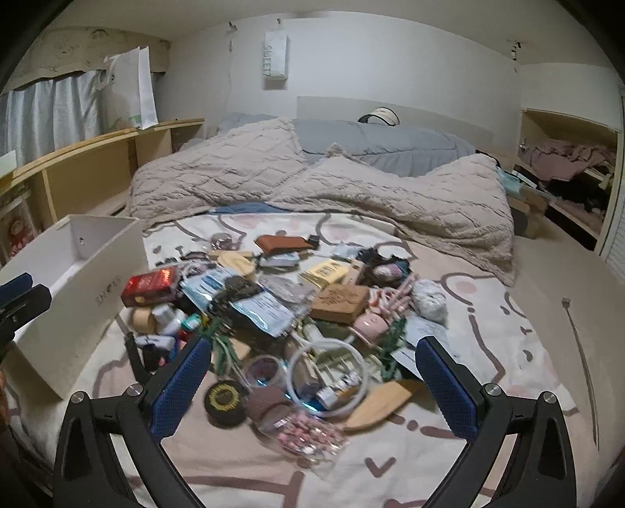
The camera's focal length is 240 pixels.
Q1. At what distance from the camera does the spot at pixel column 367, row 302 appear, in millimetres? Number only.
A1. 316

Q2. Is the spot at pixel column 285, row 435 in front of the spot at pixel column 215, row 294, as seen from the camera?
A2. yep

Q3. More than 400 millimeters between the camera and the spot at pixel column 252, row 226?
A3. yep

Q4. Between the spot at pixel column 367, row 302 and the spot at pixel column 262, row 440, what's the distance, in millimetres? Number only.
A4. 214

Q5. Find the distance between the spot at pixel column 422, row 148 and the camera. Answer in millimetres. Number only.
A5. 819

